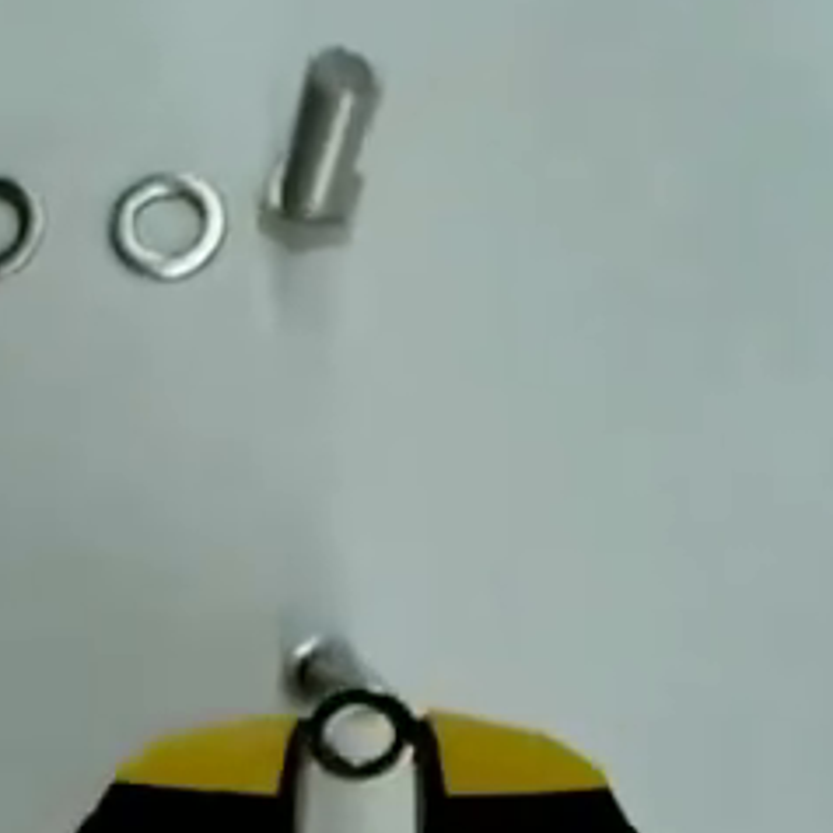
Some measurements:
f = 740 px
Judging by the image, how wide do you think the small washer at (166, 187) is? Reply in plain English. The physical width of the small washer at (166, 187) comes out to 3.4 cm.
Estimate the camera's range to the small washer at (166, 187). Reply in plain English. Looking through the camera, the small washer at (166, 187) is about 22.3 cm away.
